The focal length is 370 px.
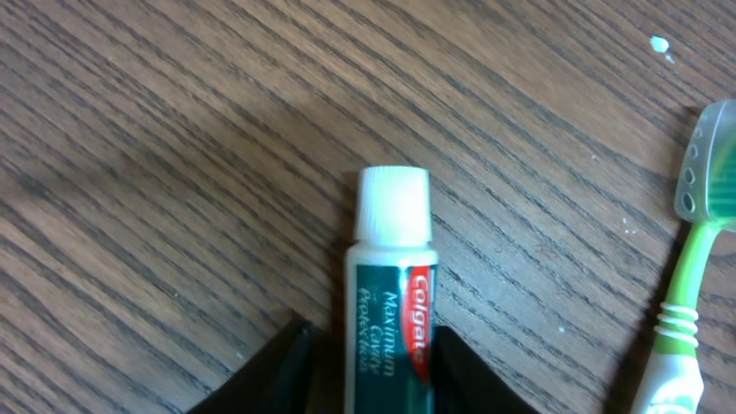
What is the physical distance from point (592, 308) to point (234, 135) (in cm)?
11.3

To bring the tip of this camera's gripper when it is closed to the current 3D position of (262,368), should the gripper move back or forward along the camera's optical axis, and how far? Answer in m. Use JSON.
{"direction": "back", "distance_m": 0.028}

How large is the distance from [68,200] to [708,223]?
6.90 inches

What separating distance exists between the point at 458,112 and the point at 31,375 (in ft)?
0.440

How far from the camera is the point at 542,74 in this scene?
0.112 metres

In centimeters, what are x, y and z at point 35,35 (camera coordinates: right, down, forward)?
(-9.5, -4.9, 10.5)

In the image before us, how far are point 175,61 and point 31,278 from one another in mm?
70

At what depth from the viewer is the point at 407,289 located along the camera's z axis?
0.267ft

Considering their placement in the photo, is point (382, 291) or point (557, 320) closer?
point (382, 291)

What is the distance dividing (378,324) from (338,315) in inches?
0.90

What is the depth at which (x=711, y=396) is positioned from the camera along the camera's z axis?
0.104 meters

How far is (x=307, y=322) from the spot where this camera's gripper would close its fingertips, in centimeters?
1.5

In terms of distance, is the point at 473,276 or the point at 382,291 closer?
the point at 382,291

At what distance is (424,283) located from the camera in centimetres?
8.3

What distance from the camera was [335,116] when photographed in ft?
0.352

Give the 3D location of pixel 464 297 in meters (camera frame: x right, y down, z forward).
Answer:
(0.026, 0.025, 0.103)

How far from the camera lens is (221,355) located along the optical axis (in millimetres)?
98

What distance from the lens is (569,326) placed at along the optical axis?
10.4cm

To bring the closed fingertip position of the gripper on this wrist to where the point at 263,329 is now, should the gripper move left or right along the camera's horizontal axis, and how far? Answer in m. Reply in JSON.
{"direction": "left", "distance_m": 0.027}

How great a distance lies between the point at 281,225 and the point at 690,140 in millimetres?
120

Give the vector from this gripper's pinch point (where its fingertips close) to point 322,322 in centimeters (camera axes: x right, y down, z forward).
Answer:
(-1.2, -0.3, 0.5)

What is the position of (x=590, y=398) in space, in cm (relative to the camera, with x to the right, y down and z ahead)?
(6.1, 5.3, 10.2)

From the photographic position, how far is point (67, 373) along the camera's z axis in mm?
96

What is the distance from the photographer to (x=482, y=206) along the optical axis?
0.106 metres
